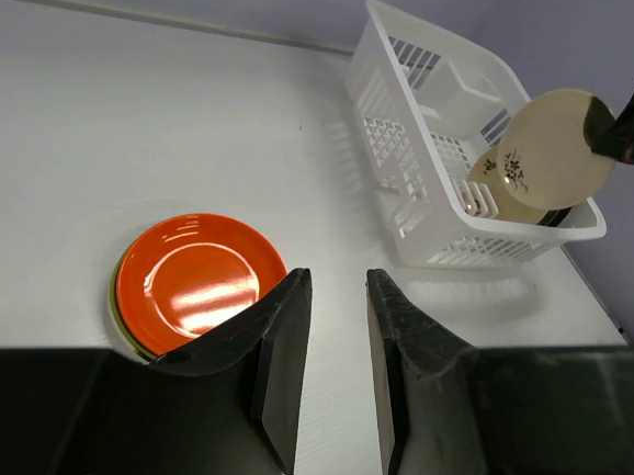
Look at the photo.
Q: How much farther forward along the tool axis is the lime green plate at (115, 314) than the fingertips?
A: 8.4 centimetres
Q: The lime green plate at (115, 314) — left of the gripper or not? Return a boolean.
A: True
